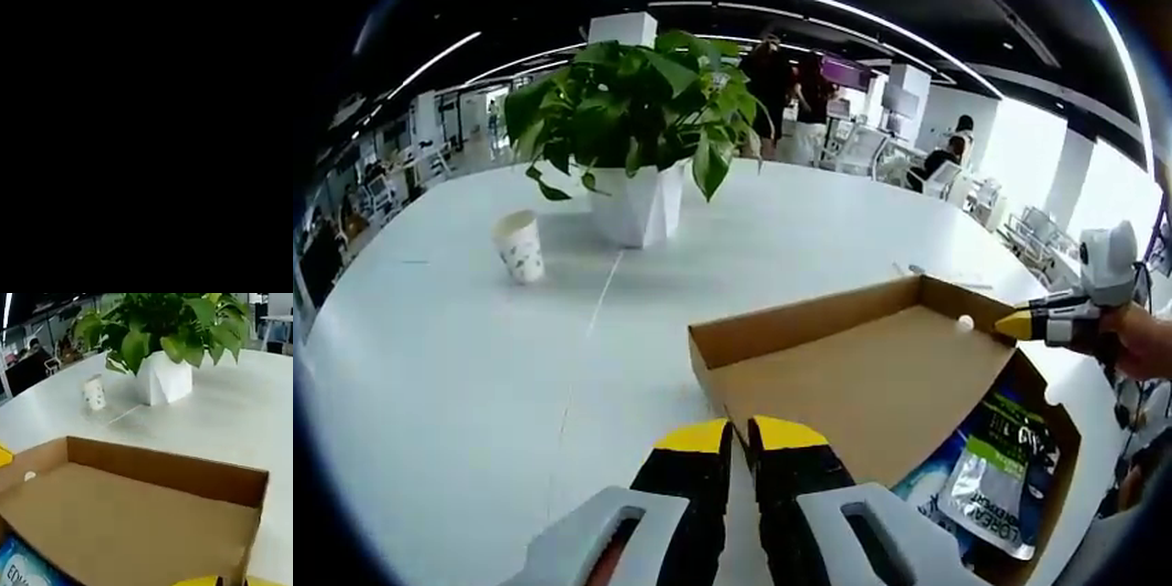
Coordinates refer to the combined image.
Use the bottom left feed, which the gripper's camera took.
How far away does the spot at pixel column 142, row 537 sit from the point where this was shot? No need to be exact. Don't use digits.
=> Seven inches
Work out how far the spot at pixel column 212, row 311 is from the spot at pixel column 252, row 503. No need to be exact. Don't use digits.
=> Thirteen inches
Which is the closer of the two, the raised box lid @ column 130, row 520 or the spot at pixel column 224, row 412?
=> The raised box lid @ column 130, row 520
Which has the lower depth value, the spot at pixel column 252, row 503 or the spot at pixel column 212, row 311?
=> The spot at pixel column 252, row 503
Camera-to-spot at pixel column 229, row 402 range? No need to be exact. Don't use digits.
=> Nineteen inches
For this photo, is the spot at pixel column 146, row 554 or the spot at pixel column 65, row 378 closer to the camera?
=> The spot at pixel column 146, row 554
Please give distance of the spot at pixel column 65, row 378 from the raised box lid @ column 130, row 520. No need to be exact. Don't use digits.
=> Forty-three inches
